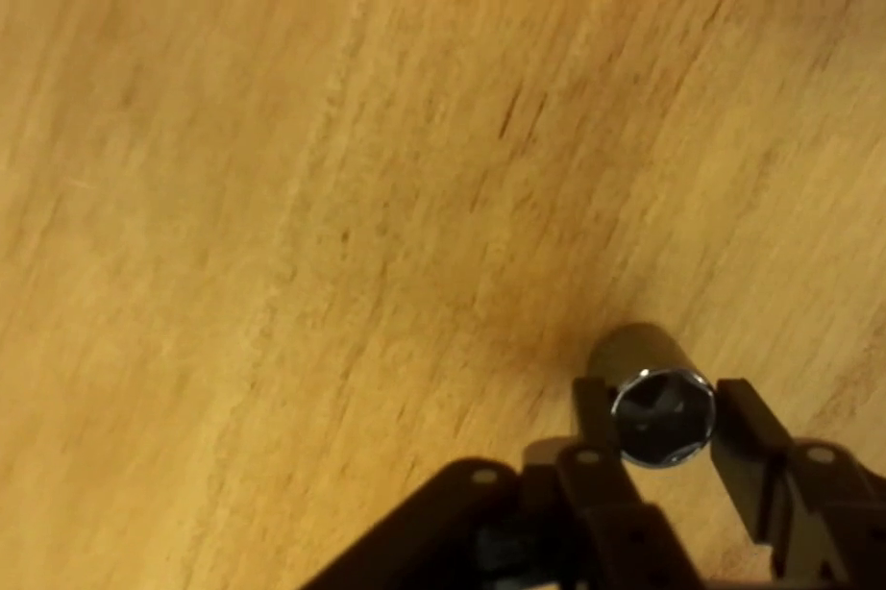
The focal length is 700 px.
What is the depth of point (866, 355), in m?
0.193
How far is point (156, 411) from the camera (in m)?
0.170
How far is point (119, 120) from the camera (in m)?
0.146
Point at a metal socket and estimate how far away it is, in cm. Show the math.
Pixel: (646, 359)
Opposite edges: (627, 325), (684, 460)
Apparent size = √((684 − 627)² + (460 − 325)²) = 147 px
Actual size ≈ 3.6 cm
Depth = focal length × actual size ÷ apparent size = 700 × 3.6 ÷ 147 = 17.1 cm
